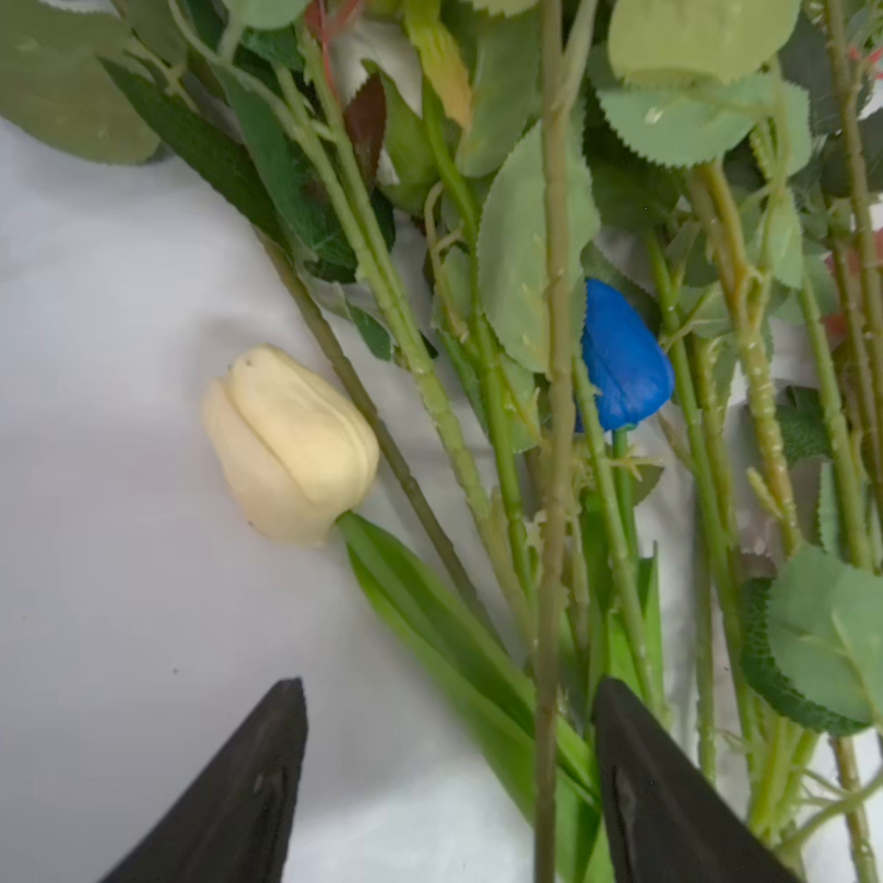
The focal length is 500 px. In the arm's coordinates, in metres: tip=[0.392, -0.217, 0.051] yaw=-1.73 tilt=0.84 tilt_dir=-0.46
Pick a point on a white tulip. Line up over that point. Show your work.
White tulip: at (288, 448)
Going straight down, the gripper lands at: (410, 686)
Error right in the image ≈ -0.034 m
Error up in the image ≈ 0.046 m
Image right, in the arm's axes = (cos(yaw), sin(yaw)) = (cos(-1.73), sin(-1.73)) = (-0.159, -0.987)
Image up, in the arm's axes = (-sin(yaw), cos(yaw)) = (0.987, -0.159)
Move = error right × image right + error up × image up = -0.034 × (-0.159, -0.987) + 0.046 × (0.987, -0.159) = (0.051, 0.026) m
New position = tip + move = (0.392, -0.217) + (0.051, 0.026) = (0.443, -0.191) m
Length of the move = √(0.051² + 0.026²) = 0.057 m
Lined up already (within 0.02 m)? 0.057 ≥ 0.02, so no
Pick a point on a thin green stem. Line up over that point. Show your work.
Thin green stem: at (547, 673)
Going straight down, the gripper lands at: (410, 686)
Error right in the image ≈ 0.017 m
Error up in the image ≈ 0.007 m
Image right, in the arm's axes = (cos(yaw), sin(yaw)) = (cos(-1.73), sin(-1.73)) = (-0.159, -0.987)
Image up, in the arm's axes = (-sin(yaw), cos(yaw)) = (0.987, -0.159)
Move = error right × image right + error up × image up = 0.017 × (-0.159, -0.987) + 0.007 × (0.987, -0.159) = (0.004, -0.018) m
New position = tip + move = (0.392, -0.217) + (0.004, -0.018) = (0.396, -0.235) m
Length of the move = √(0.004² + (-0.018)²) = 0.018 m
Lined up already (within 0.02 m)? 0.018 < 0.02, so yes
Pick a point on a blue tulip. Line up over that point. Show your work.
Blue tulip: at (623, 368)
Going straight down, the gripper lands at: (410, 686)
Error right in the image ≈ 0.049 m
Error up in the image ≈ 0.075 m
Image right, in the arm's axes = (cos(yaw), sin(yaw)) = (cos(-1.73), sin(-1.73)) = (-0.159, -0.987)
Image up, in the arm's axes = (-sin(yaw), cos(yaw)) = (0.987, -0.159)
Move = error right × image right + error up × image up = 0.049 × (-0.159, -0.987) + 0.075 × (0.987, -0.159) = (0.066, -0.060) m
New position = tip + move = (0.392, -0.217) + (0.066, -0.060) = (0.458, -0.277) m
Length of the move = √(0.066² + (-0.060)²) = 0.089 m
Lined up already (within 0.02 m)? 0.089 ≥ 0.02, so no
